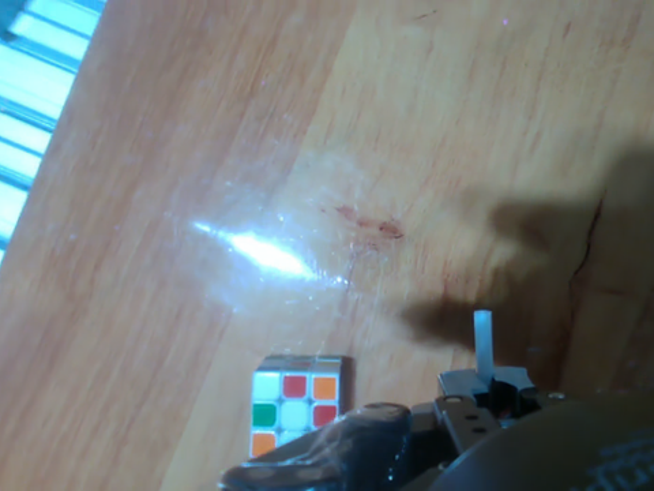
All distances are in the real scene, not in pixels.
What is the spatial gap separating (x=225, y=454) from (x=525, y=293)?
0.24m

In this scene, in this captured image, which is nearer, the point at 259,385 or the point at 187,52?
the point at 259,385

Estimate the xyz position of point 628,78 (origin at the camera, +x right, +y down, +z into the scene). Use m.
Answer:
(0.216, -0.120, 0.429)

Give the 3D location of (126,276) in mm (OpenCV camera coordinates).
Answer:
(-143, 22, 454)

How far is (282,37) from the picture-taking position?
44.3 cm

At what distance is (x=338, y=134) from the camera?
0.44 meters

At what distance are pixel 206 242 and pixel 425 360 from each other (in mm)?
179

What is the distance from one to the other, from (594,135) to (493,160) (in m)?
0.07

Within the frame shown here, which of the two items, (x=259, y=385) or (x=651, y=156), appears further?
(x=651, y=156)

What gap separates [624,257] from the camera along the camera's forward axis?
432 millimetres

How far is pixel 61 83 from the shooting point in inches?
17.84

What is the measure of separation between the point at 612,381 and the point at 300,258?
244mm

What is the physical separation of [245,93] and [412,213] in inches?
5.74

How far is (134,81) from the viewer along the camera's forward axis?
45.0 cm

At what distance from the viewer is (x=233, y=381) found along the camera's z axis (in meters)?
0.45

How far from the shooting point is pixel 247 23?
444mm

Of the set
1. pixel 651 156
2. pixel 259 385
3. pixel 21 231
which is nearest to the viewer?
pixel 259 385

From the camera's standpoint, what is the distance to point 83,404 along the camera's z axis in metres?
0.46

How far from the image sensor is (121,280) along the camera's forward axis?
454mm

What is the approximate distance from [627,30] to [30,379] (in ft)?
1.62

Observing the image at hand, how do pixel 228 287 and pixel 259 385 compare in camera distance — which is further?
pixel 228 287

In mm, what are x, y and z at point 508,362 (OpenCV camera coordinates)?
(132, 85, 439)

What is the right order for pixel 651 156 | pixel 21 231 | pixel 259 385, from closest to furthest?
pixel 259 385 < pixel 651 156 < pixel 21 231
